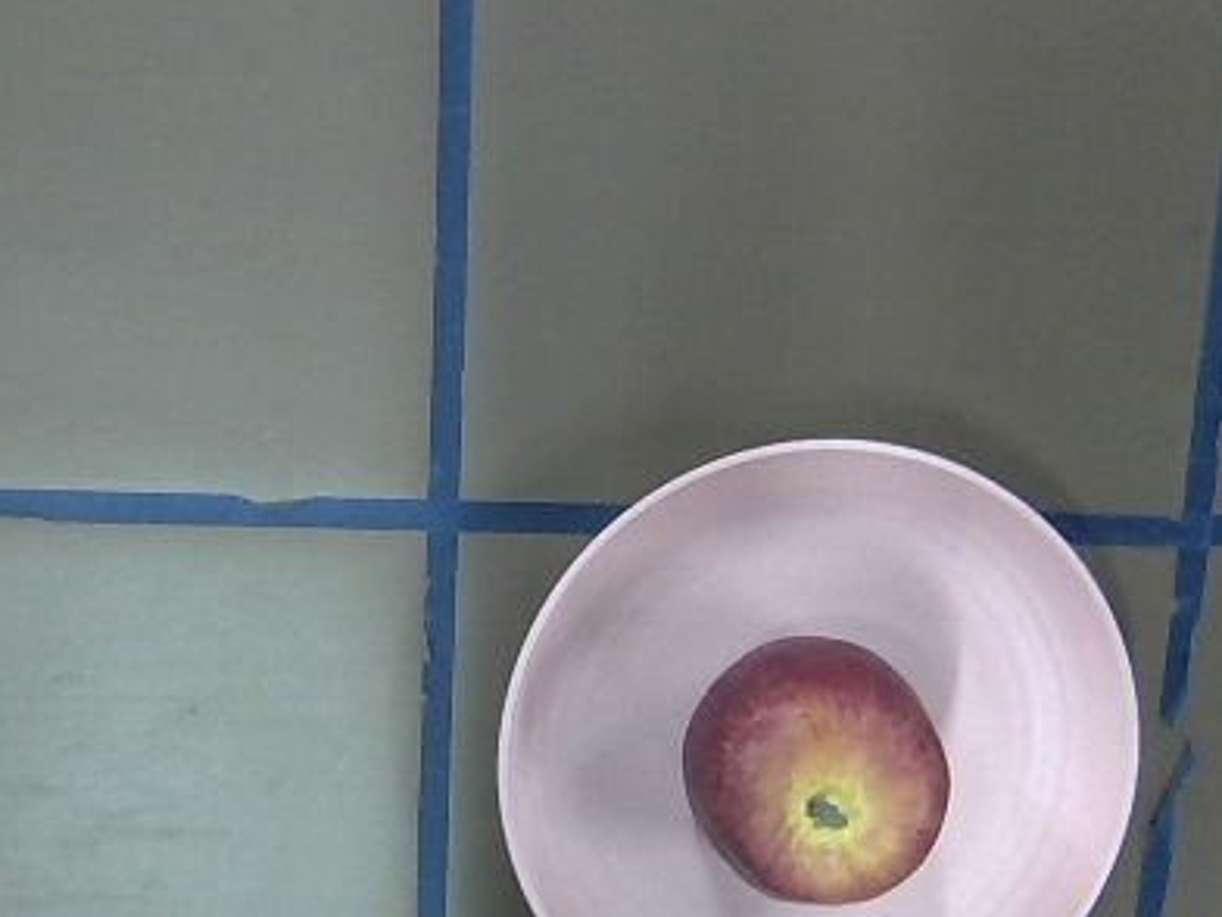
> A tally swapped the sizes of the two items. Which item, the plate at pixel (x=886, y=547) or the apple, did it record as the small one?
the plate
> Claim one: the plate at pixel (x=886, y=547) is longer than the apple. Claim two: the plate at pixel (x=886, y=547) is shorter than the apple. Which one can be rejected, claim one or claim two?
claim two
